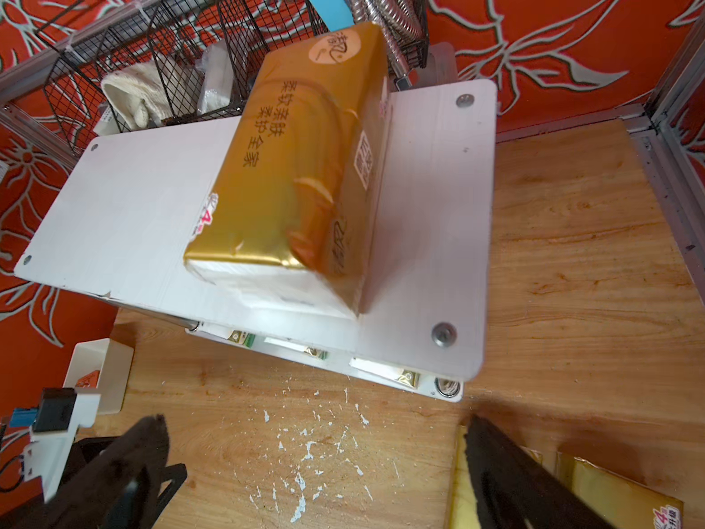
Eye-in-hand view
How much more forward travel do the fingers need to be level with the gold tissue pack at (279, 244)?

about 2.3in

From the jaws, how far left or right is the gold tissue pack at (279, 244)?

left 0.7in

